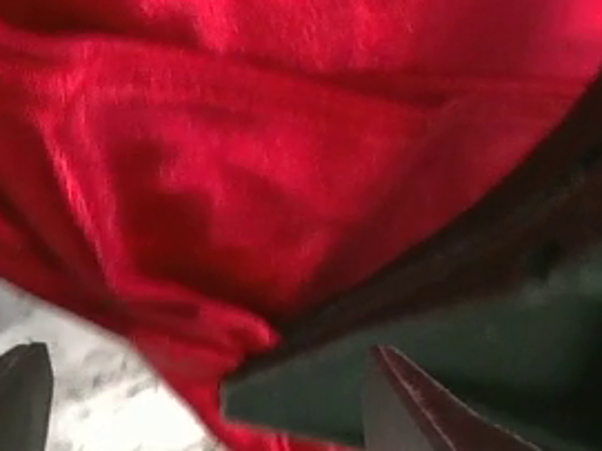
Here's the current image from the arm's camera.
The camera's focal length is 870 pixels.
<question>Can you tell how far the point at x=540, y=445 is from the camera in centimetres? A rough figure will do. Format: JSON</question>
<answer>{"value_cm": 17}</answer>
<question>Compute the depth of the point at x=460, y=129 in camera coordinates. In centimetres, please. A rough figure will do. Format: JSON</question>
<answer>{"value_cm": 22}</answer>
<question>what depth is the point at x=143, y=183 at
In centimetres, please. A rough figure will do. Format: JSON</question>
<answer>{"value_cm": 16}</answer>
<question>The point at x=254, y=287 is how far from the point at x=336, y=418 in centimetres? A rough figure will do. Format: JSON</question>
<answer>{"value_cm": 3}</answer>
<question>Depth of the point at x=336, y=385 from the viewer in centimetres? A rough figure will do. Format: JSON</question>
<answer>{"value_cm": 19}</answer>
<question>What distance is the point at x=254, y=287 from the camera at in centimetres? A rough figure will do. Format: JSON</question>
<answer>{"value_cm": 19}</answer>
